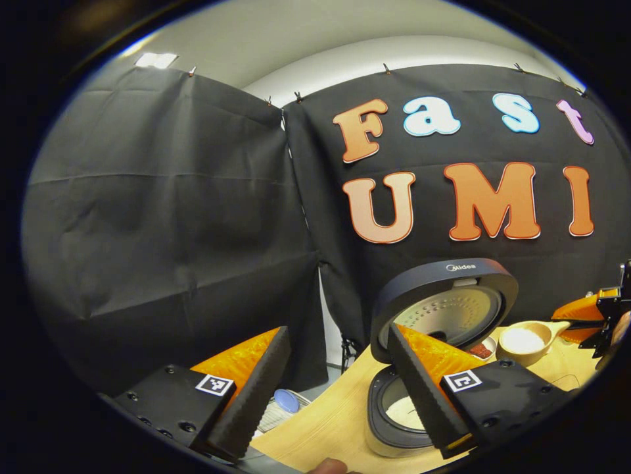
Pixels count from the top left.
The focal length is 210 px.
**Question:** How much greater is the camera distance to the point at [426, 101] than to the dark rice cooker near [444, 309]?
A: 36.7 centimeters
B: 67.5 centimeters
**Answer:** A: 36.7 centimeters

**Question:** Camera-to-point at [160, 187] range?
A: 30.5 centimeters
B: 48.3 centimeters
**Answer:** B: 48.3 centimeters

**Question:** Is the distance from the camera to the point at [163, 191] greater than the distance to the point at [451, 243]?
A: No
B: Yes
**Answer:** A: No

**Question:** i need the depth for the point at [224, 372]
A: 7.7 centimeters
B: 45.0 centimeters
C: 13.9 centimeters
D: 25.0 centimeters
**Answer:** A: 7.7 centimeters

